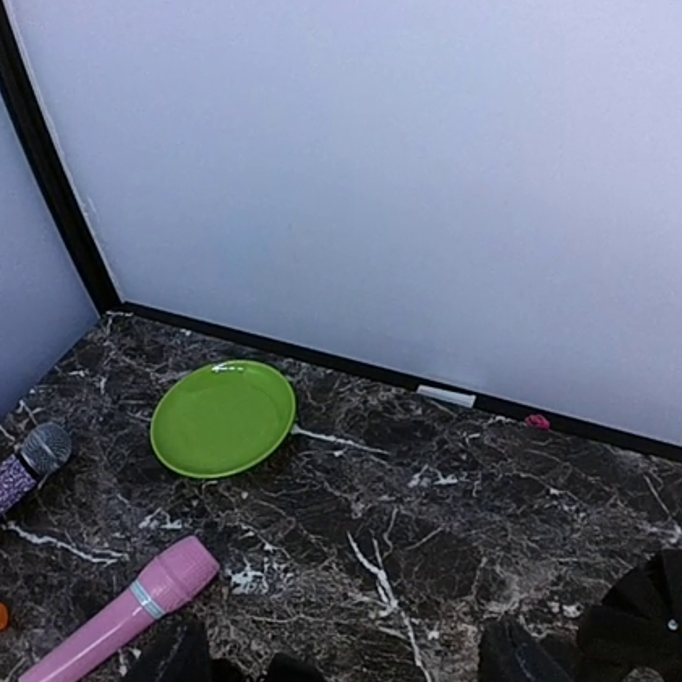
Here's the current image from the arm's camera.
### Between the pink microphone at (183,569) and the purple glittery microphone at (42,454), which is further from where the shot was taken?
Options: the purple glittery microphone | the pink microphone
the purple glittery microphone

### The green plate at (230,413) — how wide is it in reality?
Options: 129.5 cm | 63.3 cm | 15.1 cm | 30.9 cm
15.1 cm

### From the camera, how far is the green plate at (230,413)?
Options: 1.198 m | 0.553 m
0.553 m

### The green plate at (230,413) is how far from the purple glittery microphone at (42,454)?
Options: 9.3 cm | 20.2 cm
20.2 cm

